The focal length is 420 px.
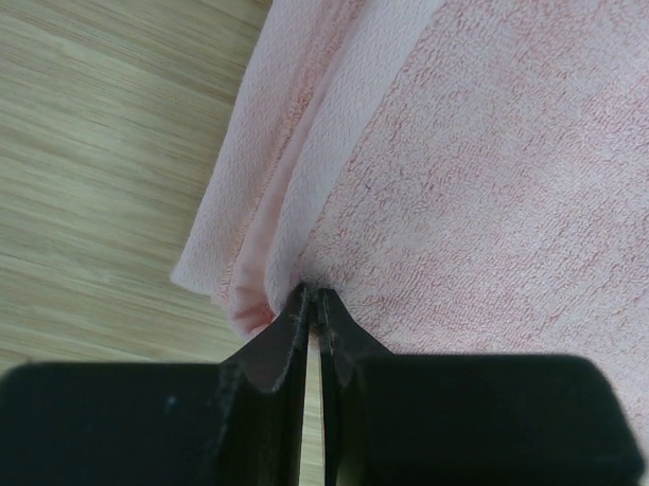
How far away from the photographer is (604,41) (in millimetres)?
128

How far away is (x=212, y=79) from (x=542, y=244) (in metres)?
0.13

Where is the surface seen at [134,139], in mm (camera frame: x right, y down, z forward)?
(-59, -32, 129)

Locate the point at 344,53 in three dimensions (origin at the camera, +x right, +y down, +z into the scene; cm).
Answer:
(0.6, -5.5, 12.1)

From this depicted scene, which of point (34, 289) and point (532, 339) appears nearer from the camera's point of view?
point (34, 289)

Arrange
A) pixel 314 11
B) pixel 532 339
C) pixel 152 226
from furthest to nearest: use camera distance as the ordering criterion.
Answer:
pixel 532 339
pixel 152 226
pixel 314 11

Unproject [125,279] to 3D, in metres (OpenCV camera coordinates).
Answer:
(-0.071, 0.013, 0.148)

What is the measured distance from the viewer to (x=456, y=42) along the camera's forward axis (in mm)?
123

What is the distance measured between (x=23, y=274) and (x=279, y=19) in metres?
0.12

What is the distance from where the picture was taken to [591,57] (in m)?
0.13

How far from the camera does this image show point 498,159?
13.9 cm

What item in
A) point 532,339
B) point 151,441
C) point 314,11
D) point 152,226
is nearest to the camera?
point 151,441

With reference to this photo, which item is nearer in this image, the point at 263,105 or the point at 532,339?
the point at 263,105

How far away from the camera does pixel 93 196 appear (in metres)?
0.14

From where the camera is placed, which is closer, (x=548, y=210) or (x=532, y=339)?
(x=548, y=210)

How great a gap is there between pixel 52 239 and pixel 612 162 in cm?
19.4

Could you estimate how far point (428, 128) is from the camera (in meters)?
0.13

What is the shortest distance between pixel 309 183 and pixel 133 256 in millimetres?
67

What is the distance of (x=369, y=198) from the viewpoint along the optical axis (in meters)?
0.14

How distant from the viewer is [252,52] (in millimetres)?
123

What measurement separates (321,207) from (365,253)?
0.92 inches

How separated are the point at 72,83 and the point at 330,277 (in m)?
0.10

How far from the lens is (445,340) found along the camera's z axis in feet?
0.55
